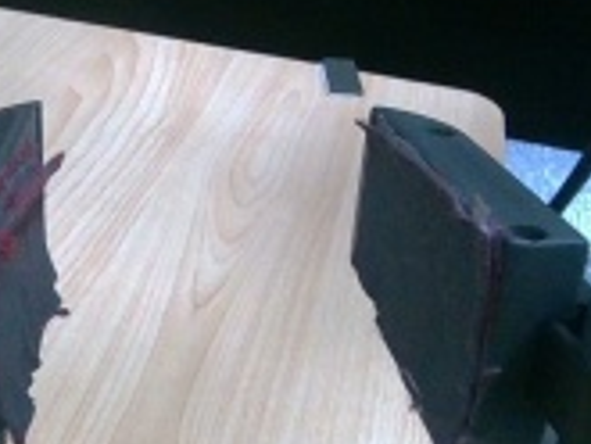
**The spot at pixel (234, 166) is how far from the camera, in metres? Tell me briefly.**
The spot at pixel (234, 166) sits about 0.422m away.

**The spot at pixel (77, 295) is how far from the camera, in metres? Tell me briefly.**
The spot at pixel (77, 295) sits about 0.328m away.

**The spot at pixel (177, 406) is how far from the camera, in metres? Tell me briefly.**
The spot at pixel (177, 406) sits about 0.293m away.

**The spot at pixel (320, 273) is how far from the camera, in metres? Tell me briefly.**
The spot at pixel (320, 273) sits about 0.364m away.

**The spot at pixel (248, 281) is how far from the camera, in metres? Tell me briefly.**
The spot at pixel (248, 281) sits about 0.352m away.

